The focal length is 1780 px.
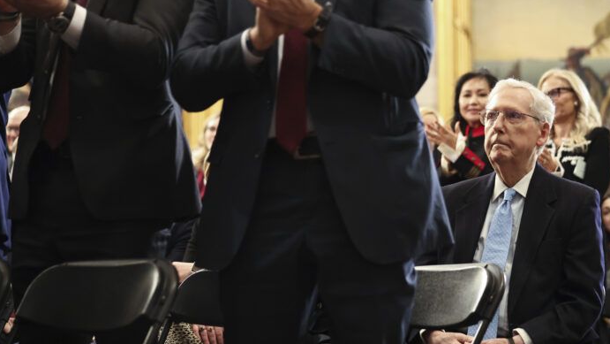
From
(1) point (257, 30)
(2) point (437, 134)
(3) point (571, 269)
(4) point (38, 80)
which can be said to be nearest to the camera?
(1) point (257, 30)

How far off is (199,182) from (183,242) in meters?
1.11

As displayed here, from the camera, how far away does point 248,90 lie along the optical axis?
4548 mm

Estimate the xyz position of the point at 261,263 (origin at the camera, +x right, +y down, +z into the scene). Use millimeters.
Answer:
(-105, 222, 4344)

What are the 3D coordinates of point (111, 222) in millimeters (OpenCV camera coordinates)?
(-551, 143, 5074)

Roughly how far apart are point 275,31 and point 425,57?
0.43m

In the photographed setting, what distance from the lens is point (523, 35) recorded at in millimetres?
22337

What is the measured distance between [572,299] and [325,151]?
219 centimetres

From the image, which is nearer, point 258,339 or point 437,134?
point 258,339

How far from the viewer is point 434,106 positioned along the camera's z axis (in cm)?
1988

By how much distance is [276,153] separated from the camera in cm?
447

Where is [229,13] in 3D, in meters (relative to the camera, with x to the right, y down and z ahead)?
(-0.20, -0.42, 4.72)

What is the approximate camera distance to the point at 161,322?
14.3 feet

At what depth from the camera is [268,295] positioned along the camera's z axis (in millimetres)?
4355

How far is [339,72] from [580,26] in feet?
59.2

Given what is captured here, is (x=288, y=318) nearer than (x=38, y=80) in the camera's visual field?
Yes

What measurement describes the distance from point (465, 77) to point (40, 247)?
5.32 m

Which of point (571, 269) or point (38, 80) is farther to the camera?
point (571, 269)

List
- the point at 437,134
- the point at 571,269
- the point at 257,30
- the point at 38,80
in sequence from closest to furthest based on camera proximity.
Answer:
the point at 257,30 < the point at 38,80 < the point at 571,269 < the point at 437,134

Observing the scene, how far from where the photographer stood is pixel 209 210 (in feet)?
14.9

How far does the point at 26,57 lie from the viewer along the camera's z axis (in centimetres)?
541

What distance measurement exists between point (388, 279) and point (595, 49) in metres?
17.9

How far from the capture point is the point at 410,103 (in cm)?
458
